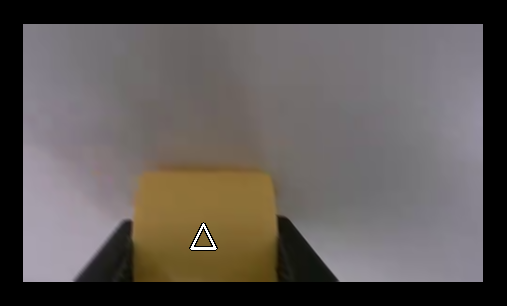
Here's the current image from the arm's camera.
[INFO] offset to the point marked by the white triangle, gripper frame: left 1 mm, up 10 mm, back 9 mm
